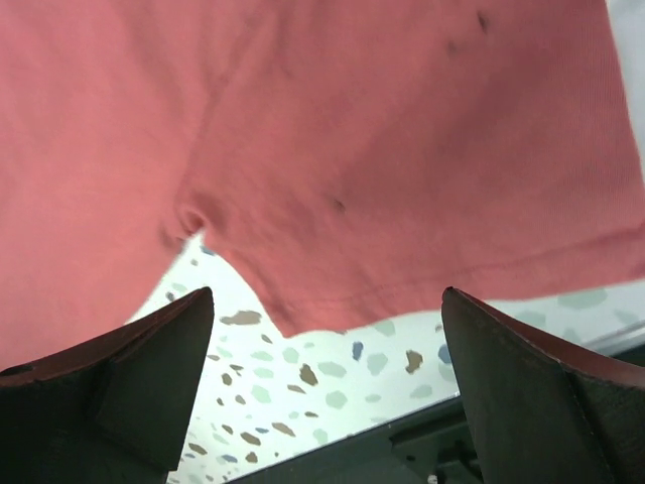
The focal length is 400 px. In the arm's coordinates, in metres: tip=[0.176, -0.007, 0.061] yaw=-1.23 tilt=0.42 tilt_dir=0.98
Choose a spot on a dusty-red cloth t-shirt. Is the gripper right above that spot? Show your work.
Dusty-red cloth t-shirt: pixel (375, 155)
Spot straight below the gripper: (357, 227)
Offset right in the picture ~ 0.008 m
Offset up in the picture ~ 0.037 m
Picture right, in the arm's axes = (cos(yaw), sin(yaw)) = (cos(-1.23), sin(-1.23)) = (0.334, -0.942)
Picture up, in the arm's axes = (-sin(yaw), cos(yaw)) = (0.942, 0.334)
Move = offset right * picture right + offset up * picture up = 0.008 * (0.334, -0.942) + 0.037 * (0.942, 0.334) = (0.038, 0.005) m
Target = tip + move = (0.176, -0.007) + (0.038, 0.005) = (0.214, -0.002) m
Distance to move = sqrt(0.038**2 + 0.005**2) = 0.038 m
Lined up (within 0.02 m)? 0.038 >= 0.02, so no
